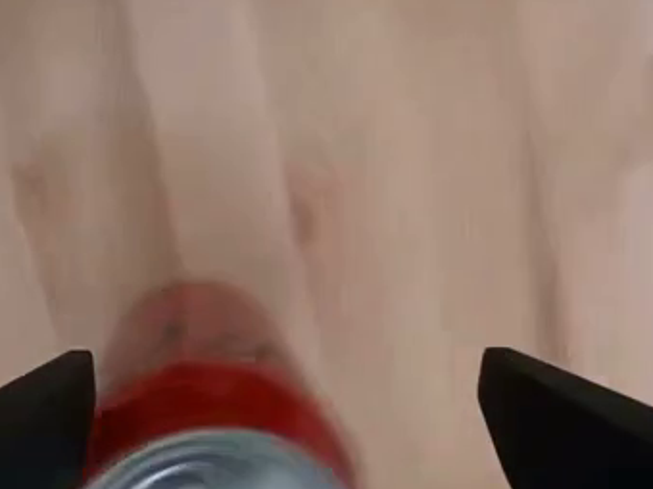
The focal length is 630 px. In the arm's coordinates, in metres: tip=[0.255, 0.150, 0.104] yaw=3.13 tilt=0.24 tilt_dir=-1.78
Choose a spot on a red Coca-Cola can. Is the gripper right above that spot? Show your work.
Red Coca-Cola can: pixel (204, 474)
Where the gripper would land: (249, 276)
Offset right in the picture ≈ -0.017 m
Offset up in the picture ≈ -0.018 m
Picture right, in the arm's axes = (cos(yaw), sin(yaw)) = (cos(3.13), sin(3.13)) = (-1.000, 0.012)
Picture up, in the arm's axes = (-sin(yaw), cos(yaw)) = (-0.012, -1.000)
Move = offset right * picture right + offset up * picture up = -0.017 * (-1.000, 0.012) + (-0.018) * (-0.012, -1.000) = (0.017, 0.018) m
Goal = tip + move = (0.255, 0.150) + (0.017, 0.018) = (0.272, 0.168) m
Length of the move = sqrt(0.017^2 + 0.018^2) = 0.025 m
Lined up (within 0.02 m)? 0.025 >= 0.02, so no
